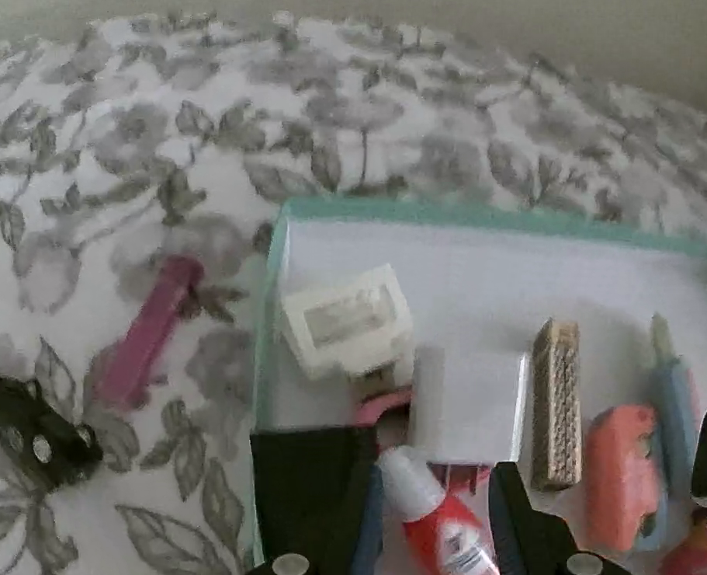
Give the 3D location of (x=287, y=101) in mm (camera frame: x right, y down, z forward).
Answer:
(-50, -133, 323)

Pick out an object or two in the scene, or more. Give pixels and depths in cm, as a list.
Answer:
- pink bar [146, 333]: 21.4 cm
- black toy car [32, 428]: 16.2 cm
- floral cover [43, 171]: 27.9 cm
- small red bottle [445, 539]: 15.1 cm
- white square box [348, 318]: 20.0 cm
- teal-rimmed tray [495, 217]: 24.4 cm

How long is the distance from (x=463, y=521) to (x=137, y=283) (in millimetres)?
196

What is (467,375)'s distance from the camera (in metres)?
0.165

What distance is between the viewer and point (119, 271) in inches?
9.42

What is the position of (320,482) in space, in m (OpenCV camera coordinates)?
(-0.012, 0.064, 0.150)

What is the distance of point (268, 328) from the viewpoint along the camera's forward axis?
20.1 centimetres

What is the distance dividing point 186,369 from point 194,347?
0.011 metres

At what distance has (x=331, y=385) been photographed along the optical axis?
0.693 ft

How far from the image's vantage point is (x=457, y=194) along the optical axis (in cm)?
28.6

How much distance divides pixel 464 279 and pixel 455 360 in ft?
0.297

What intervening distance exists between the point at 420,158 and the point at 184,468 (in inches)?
8.87

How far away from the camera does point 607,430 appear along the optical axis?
0.187 m

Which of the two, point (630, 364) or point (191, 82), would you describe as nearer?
point (630, 364)

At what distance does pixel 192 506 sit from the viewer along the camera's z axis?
180mm

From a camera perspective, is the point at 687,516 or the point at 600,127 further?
the point at 600,127

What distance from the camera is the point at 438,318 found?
23.3cm

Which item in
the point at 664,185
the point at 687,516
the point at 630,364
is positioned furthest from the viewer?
the point at 664,185
